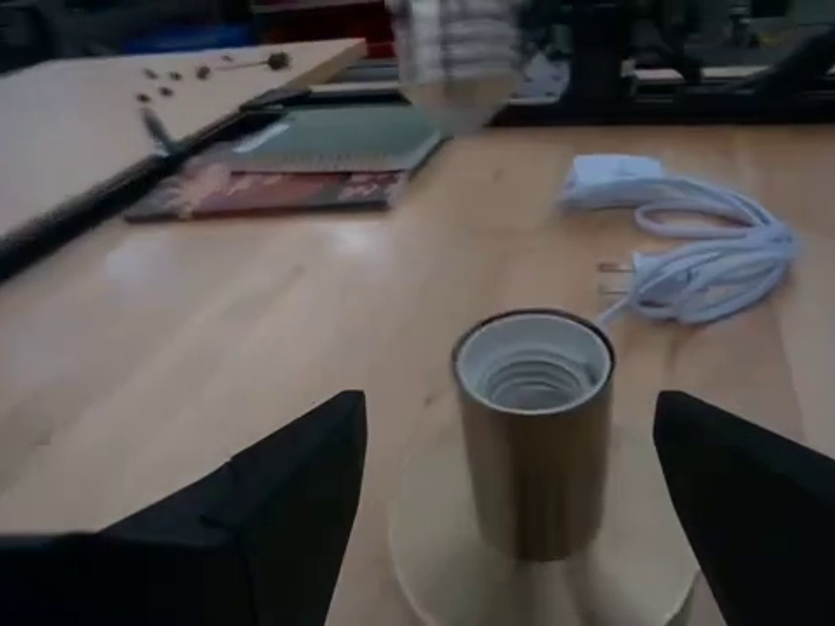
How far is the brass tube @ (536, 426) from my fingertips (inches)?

Around 1.2 in to the brass tube @ (536, 426).

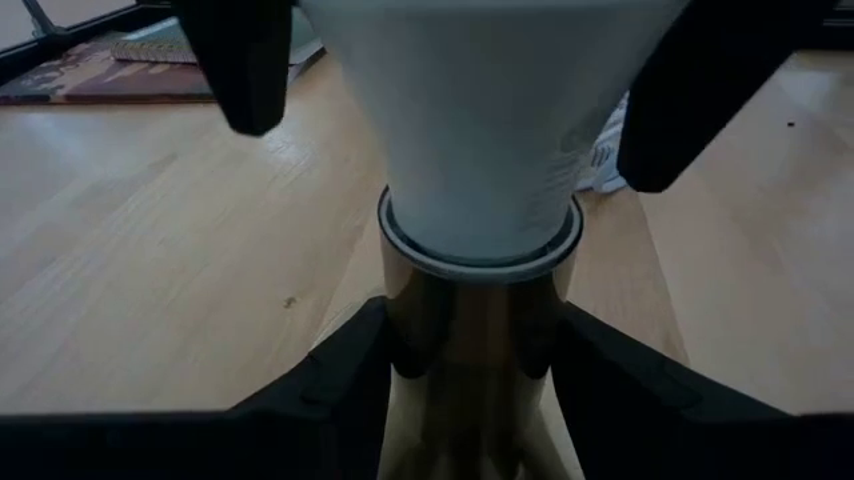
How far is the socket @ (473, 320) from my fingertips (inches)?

Around 1.4 in to the socket @ (473, 320).

